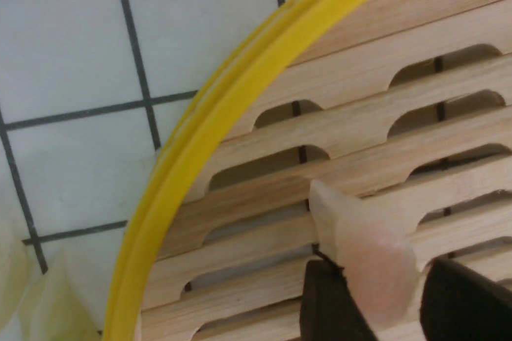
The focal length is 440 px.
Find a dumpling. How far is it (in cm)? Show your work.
Pixel: (370, 267)
Endpoints: (331, 187), (409, 306)
Apparent size = √((409 − 331)² + (306 − 187)²) = 142 px
True size ≈ 3.6 cm
Depth = focal length × true size / apparent size = 440 × 3.6 / 142 = 11.2 cm
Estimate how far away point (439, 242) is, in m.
0.131
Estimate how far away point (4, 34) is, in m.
0.139
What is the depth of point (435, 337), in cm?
10.7
